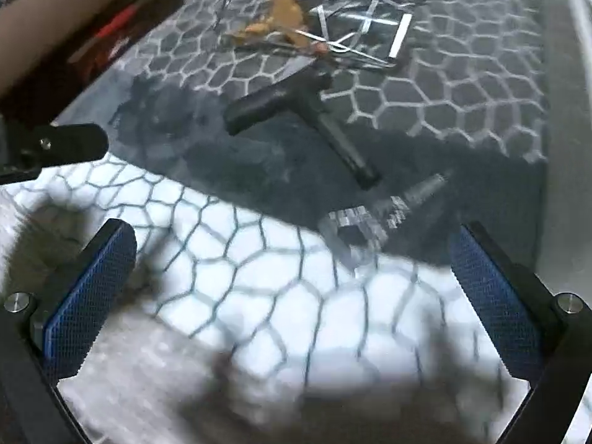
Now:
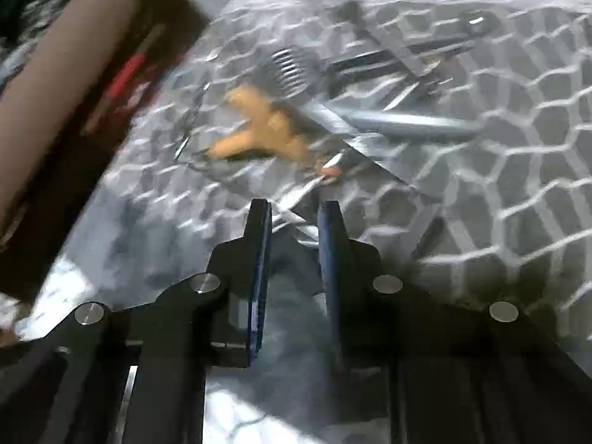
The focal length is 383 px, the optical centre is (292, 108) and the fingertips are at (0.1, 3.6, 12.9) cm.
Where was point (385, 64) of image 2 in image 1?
[369, 2]
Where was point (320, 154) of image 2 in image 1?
[320, 43]
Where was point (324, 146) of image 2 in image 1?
[322, 41]
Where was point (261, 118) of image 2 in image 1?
[286, 4]
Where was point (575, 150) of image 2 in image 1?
[499, 60]
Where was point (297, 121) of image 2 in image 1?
[306, 17]
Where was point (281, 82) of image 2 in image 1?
out of view
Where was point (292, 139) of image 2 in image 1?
[303, 26]
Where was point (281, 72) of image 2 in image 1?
out of view
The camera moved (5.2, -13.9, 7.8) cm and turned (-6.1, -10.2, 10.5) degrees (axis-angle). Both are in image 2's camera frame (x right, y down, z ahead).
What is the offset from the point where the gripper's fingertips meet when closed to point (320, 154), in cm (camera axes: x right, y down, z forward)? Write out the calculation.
Match in image 1: (320, 43)
Lens distortion: small
Without the rotation = (320, 43) rotated by (6.1, 10.2, -10.5) degrees = (374, -13)
Disparity in y = -13 - 154 = -167 px
Pixels from centre = -13 - 108 = -121 px
Depth = (focal length · move down - pixels from centre · move ahead) / disparity = (383 · (-13.9) - (-121) · 7.8) / (-167) = (-5323.7 - (-943.8)) / (-167) = -4379.9 / (-167) = 26.2 cm
Right of the camera = (x - centre x) · depth / focal length = (320 - 292) · 26.2 / 383 = 1.9 cm
Down from the camera = (y - centre y) · depth / focal length = (154 - 108) · 26.2 / 383 = 3.1 cm
From the fingertips = (right, down, depth) - fingertips = (1.9, 3.1, 26.2) - (0.1, 3.6, 12.9) = (1.8, -0.5, 13.3) cm
If I closed now, would that point be between the fingertips? no
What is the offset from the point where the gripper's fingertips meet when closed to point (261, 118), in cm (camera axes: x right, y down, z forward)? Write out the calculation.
Match in image 1: (286, 4)
Lens distortion: small
Without the rotation = (286, 4) rotated by (6.1, 10.2, -10.5) degrees = (332, -46)
Disparity in y = -46 - 118 = -164 px
Pixels from centre = -46 - 108 = -154 px
Depth = (focal length · move down - pixels from centre · move ahead) / disparity = (383 · (-13.9) - (-154) · 7.8) / (-164) = (-5323.7 - (-1201.2)) / (-164) = -4122.5 / (-164) = 25.1 cm
Right of the camera = (x - centre x) · depth / focal length = (261 - 292) · 25.1 / 383 = -2.0 cm
Down from the camera = (y - centre y) · depth / focal length = (118 - 108) · 25.1 / 383 = 0.7 cm
From the fingertips = (right, down, depth) - fingertips = (-2.0, 0.7, 25.1) - (0.1, 3.6, 12.9) = (-2.1, -2.9, 12.2) cm
If I closed now, would that point be between the fingertips? no
